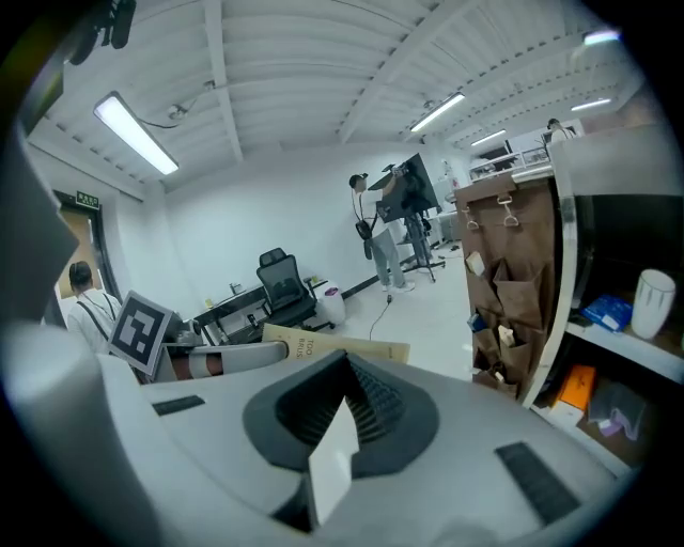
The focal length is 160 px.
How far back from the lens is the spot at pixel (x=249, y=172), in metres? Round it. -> 1.9
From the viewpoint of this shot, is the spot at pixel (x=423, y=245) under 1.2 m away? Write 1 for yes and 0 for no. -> 0
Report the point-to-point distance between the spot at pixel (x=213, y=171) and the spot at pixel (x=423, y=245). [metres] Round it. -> 3.3
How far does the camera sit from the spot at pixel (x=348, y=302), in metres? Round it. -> 2.4
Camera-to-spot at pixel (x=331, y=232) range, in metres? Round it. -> 2.4
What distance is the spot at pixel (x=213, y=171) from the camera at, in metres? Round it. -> 1.8
